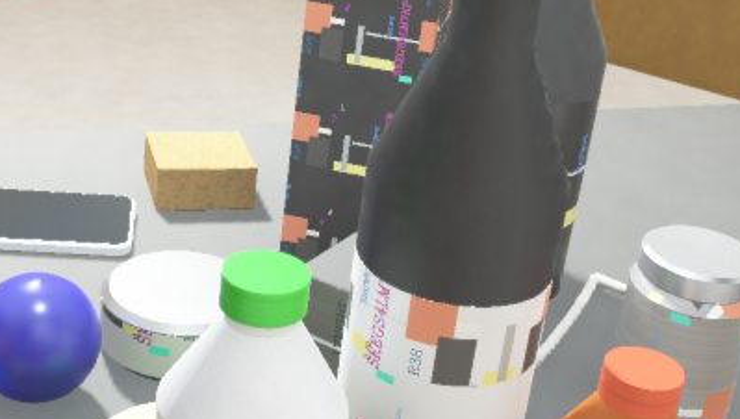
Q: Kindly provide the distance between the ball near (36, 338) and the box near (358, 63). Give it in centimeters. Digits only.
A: 23.8
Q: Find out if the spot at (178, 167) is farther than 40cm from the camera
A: yes
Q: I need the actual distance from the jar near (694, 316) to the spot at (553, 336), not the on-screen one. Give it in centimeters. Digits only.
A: 12.3
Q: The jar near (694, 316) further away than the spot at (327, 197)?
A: no
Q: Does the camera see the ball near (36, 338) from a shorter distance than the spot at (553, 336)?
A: yes
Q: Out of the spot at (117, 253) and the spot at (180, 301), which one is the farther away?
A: spot at (117, 253)
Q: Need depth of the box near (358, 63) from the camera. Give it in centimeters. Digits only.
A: 73.2
